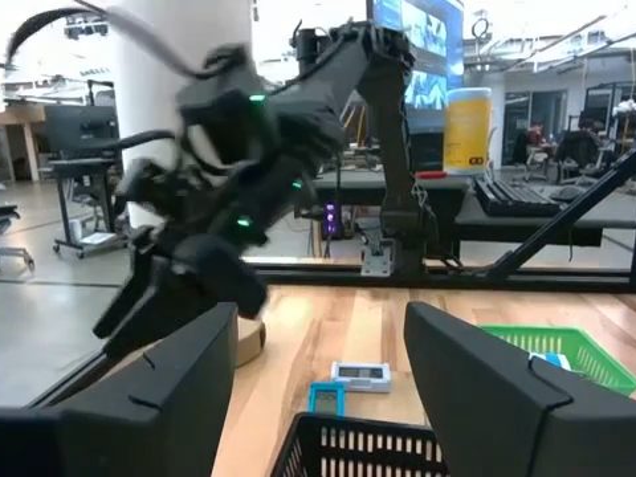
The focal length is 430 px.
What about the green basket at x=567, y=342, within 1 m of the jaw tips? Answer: yes
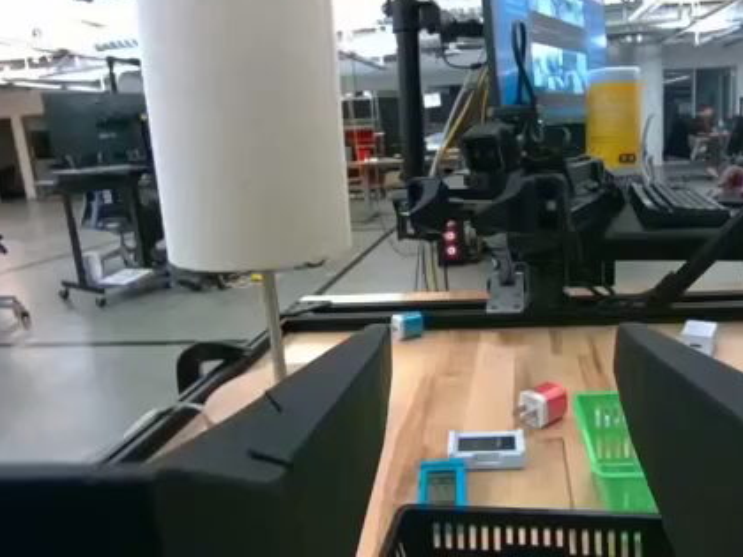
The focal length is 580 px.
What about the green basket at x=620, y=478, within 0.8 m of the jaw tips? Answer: yes
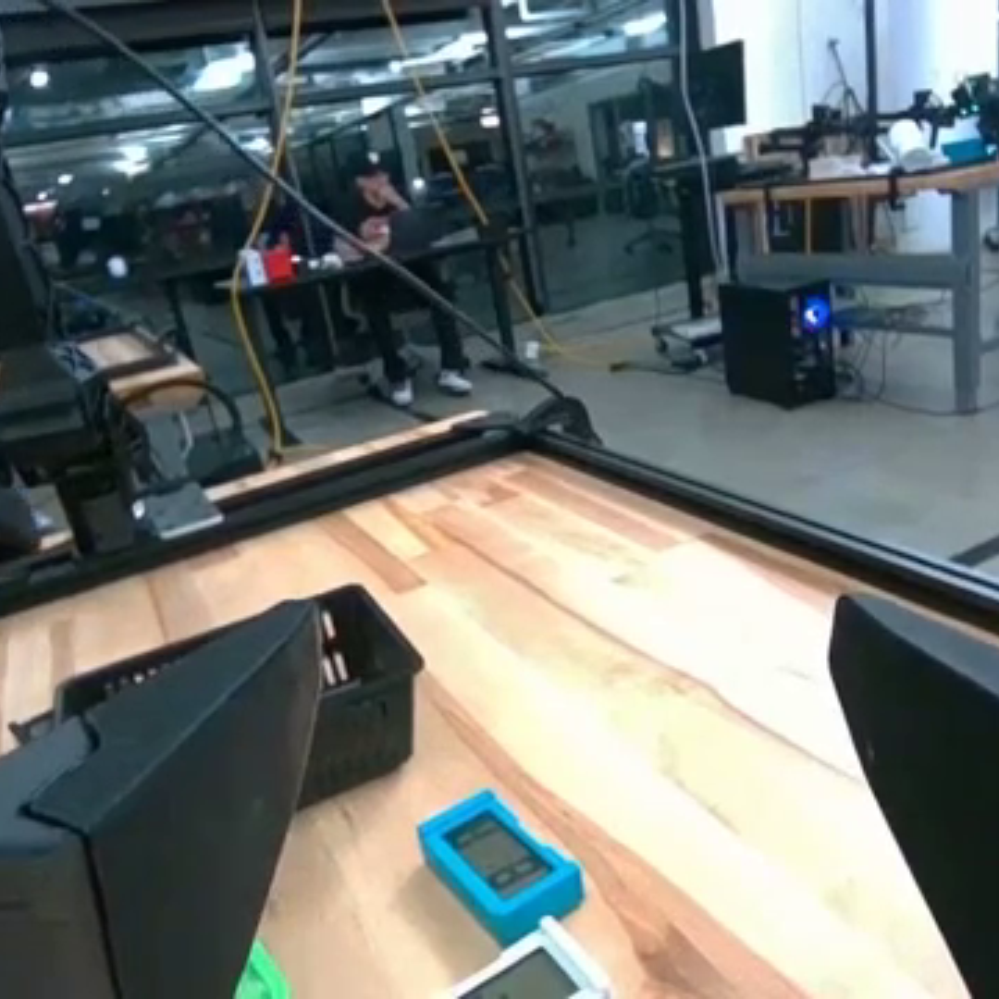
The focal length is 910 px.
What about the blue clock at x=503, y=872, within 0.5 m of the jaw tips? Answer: yes
